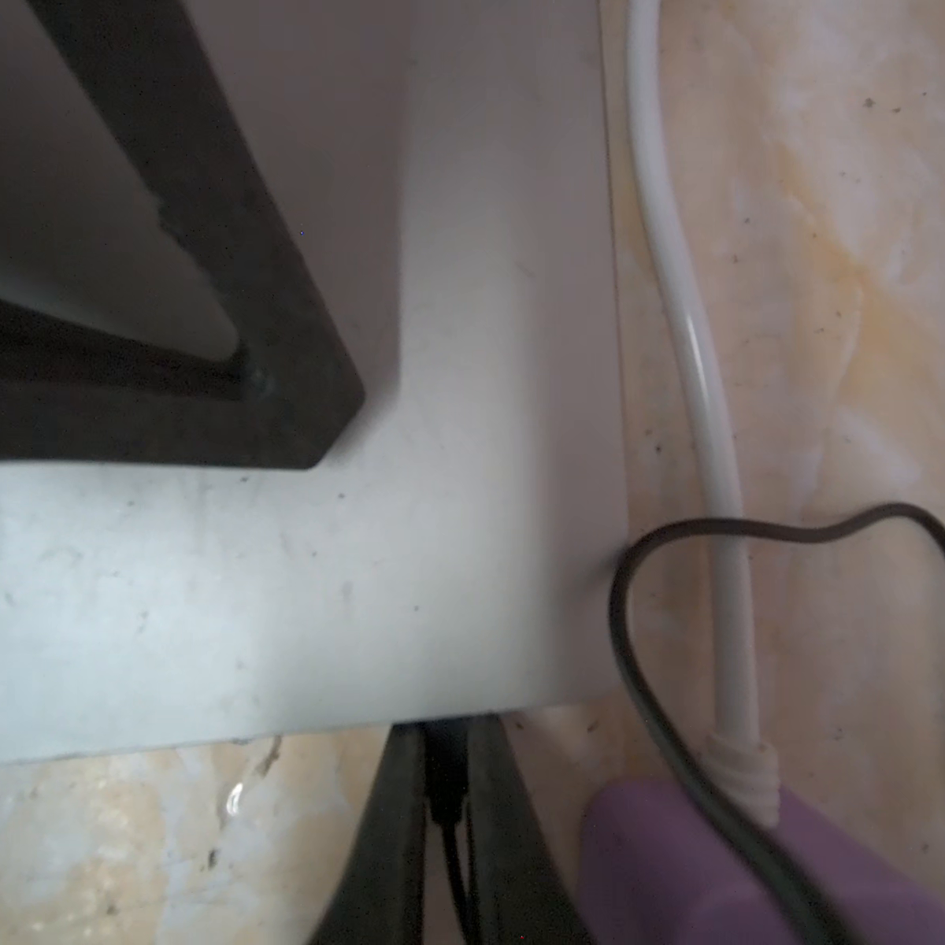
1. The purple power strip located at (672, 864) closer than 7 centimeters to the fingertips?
yes
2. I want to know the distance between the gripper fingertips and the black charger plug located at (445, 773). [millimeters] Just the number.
3
